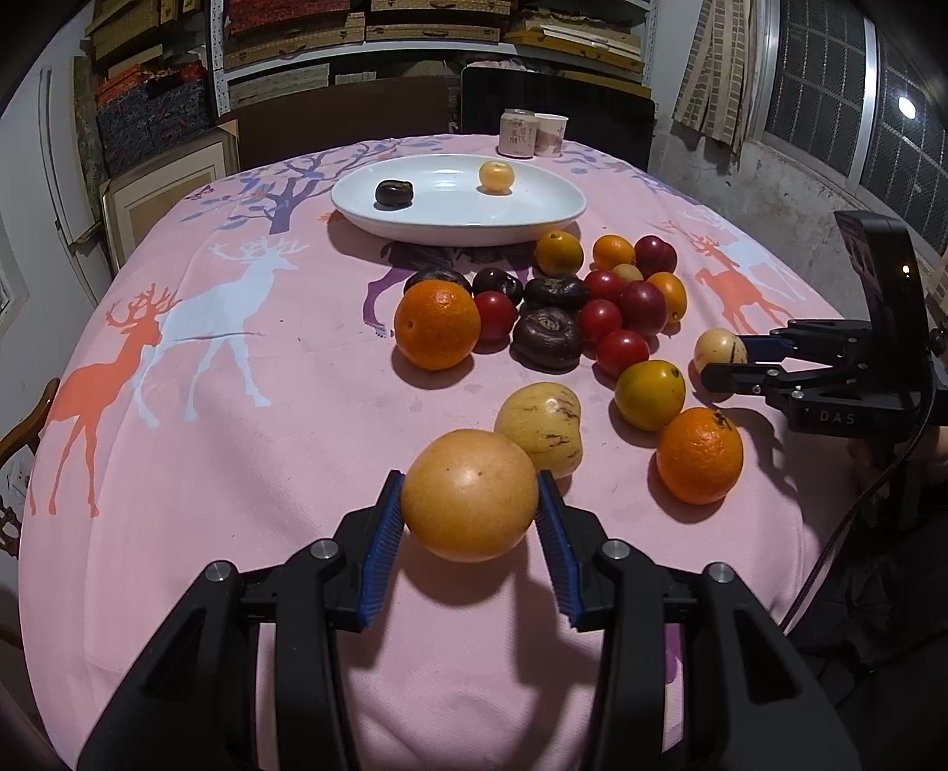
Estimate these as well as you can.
<question>So which is further, the pale orange round fruit at (470, 496) or the paper cup?</question>
<answer>the paper cup</answer>
<question>Ranking the round table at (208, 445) and the can by distance from the camera, which comes out farther?</question>
<answer>the can</answer>
<question>Not the length, the width: how wide is the pale orange round fruit at (470, 496)?</question>
<answer>roughly 0.042 metres</answer>
<question>I'm wondering how far the dark chestnut-like fruit at (393, 193) is from the round table.</question>
<answer>roughly 0.289 metres</answer>
